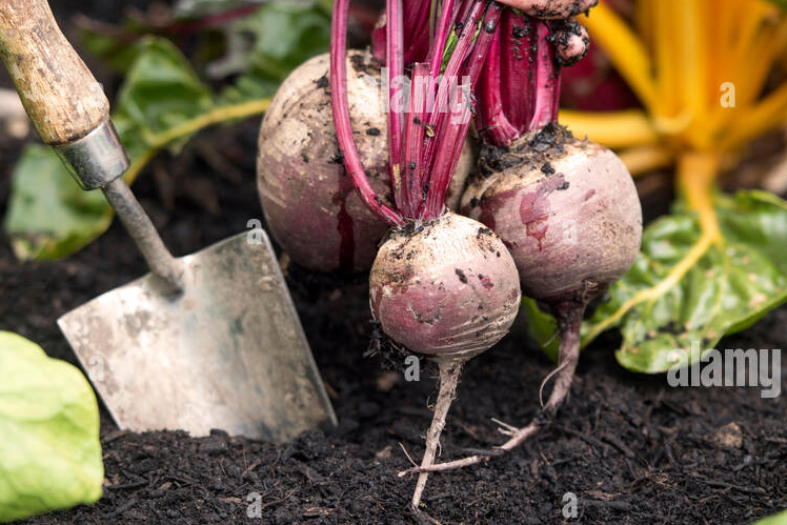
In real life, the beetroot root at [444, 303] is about 0.094 metres long.
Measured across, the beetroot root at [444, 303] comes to 0.046 metres.
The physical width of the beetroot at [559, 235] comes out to 0.060 metres.
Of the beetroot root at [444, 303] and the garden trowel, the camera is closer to the beetroot root.
